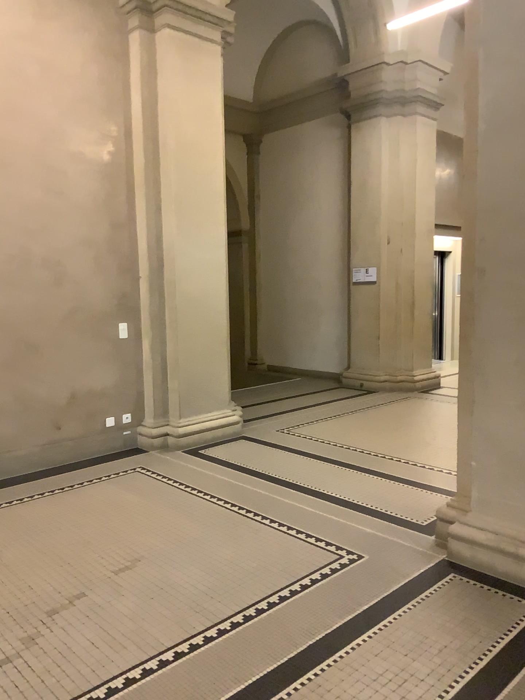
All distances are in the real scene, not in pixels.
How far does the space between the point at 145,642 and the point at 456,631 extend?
1.38m

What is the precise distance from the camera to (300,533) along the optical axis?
11.9 feet

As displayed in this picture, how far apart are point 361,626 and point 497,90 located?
2737mm

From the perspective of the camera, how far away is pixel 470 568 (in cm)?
317

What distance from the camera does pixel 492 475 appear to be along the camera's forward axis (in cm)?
314

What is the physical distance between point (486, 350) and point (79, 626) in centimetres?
246

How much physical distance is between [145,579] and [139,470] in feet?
6.08

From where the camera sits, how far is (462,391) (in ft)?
10.8

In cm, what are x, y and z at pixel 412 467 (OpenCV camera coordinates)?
(126, 104, 483)

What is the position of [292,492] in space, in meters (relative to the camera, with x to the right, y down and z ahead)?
(0.23, 1.13, 4.36)

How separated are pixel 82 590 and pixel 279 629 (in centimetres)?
106

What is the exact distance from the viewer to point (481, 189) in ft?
10.1

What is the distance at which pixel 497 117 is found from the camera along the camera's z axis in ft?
9.86

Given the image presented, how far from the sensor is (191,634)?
2.61 meters

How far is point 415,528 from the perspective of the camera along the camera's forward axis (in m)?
3.68

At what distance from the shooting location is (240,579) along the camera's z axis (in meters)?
3.08

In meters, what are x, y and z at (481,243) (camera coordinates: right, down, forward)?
(1.18, -0.53, 3.12)
